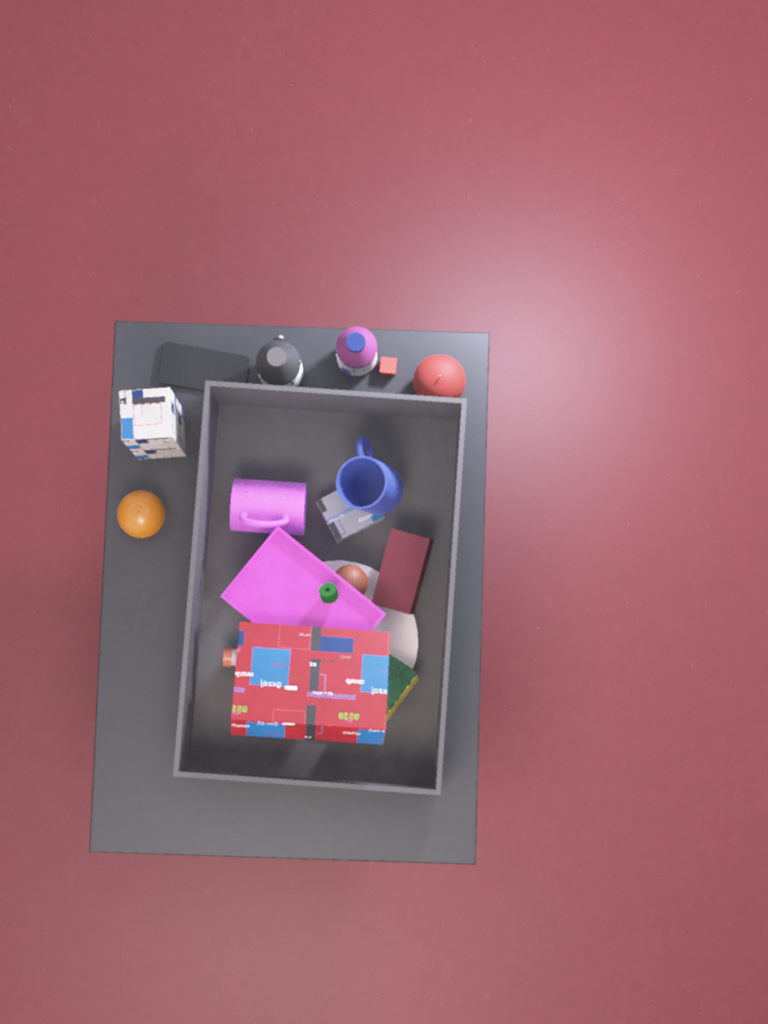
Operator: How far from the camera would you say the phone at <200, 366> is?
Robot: Roughly 3.17 m from the viewpoint.
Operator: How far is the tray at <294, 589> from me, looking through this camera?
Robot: 3.02 m or so.
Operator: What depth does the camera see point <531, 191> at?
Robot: About 3.86 m from the camera.
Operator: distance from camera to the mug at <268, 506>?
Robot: Somewhere near 3.07 m.
